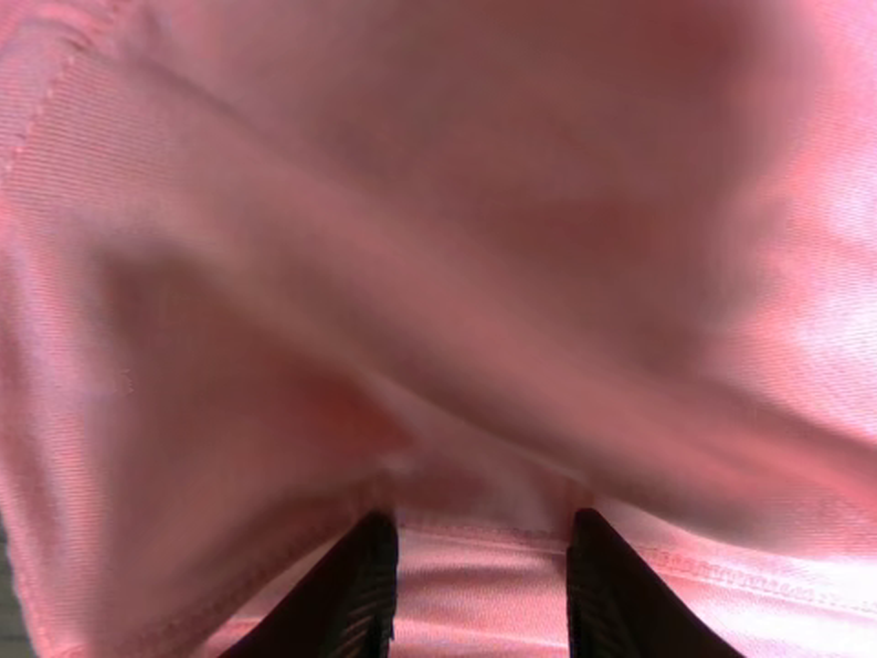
The pink cloth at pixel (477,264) closer than 9 centimeters to the fingertips? Answer yes or no.
=> Yes
